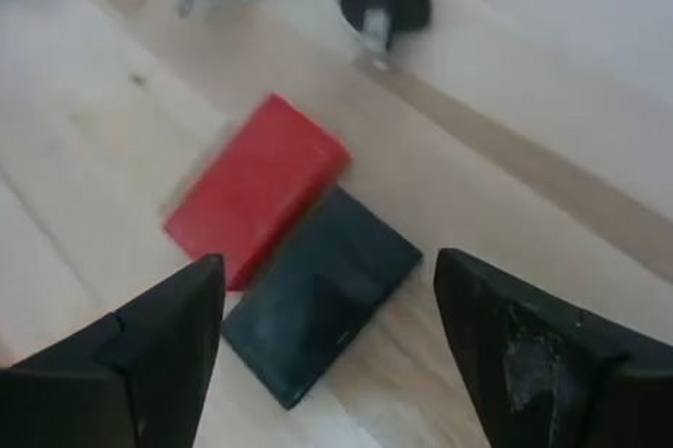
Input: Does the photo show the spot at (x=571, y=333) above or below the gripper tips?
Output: The spot at (x=571, y=333) appears below the gripper tips in the photo.
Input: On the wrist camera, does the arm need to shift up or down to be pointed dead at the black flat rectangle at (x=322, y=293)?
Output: Go down to aim at the black flat rectangle at (x=322, y=293).
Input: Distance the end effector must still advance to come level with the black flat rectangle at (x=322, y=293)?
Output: 2.9 centimeters.
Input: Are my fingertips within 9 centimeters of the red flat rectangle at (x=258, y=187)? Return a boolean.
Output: True
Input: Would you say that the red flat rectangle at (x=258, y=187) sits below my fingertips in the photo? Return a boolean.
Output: False.
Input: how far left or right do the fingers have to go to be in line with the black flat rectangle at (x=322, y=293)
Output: About 0.1 centimeters left.
